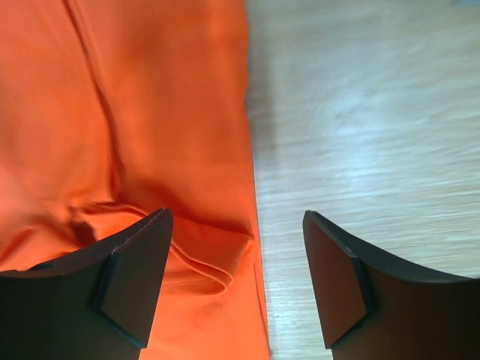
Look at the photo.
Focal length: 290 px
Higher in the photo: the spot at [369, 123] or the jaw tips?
the spot at [369, 123]
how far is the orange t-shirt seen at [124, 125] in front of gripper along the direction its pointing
5.5 cm
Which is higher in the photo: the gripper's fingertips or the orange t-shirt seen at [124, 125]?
the orange t-shirt seen at [124, 125]
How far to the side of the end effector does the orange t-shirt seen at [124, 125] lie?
6.8 cm to the left
